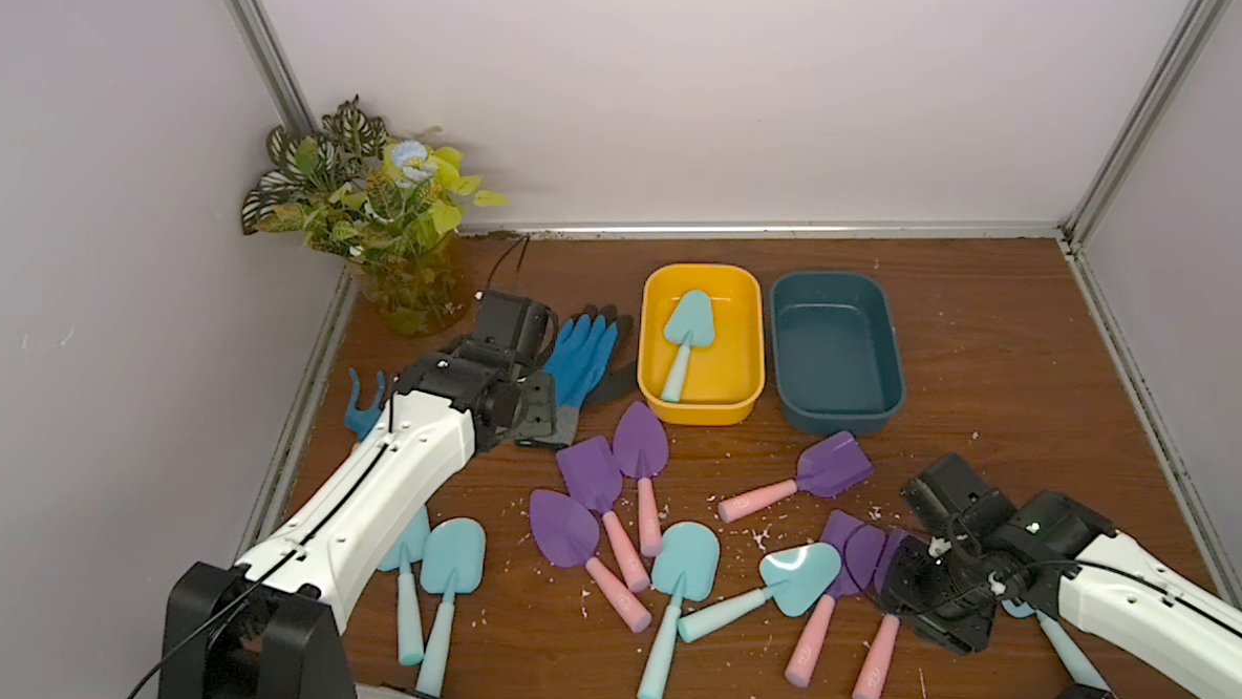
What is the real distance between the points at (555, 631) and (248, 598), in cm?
46.7
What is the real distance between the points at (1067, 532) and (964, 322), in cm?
58.3
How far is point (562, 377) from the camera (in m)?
1.052
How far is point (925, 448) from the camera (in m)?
0.996
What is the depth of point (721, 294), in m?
1.130
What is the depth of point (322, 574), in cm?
44.4
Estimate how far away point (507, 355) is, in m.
0.658
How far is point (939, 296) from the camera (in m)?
1.148
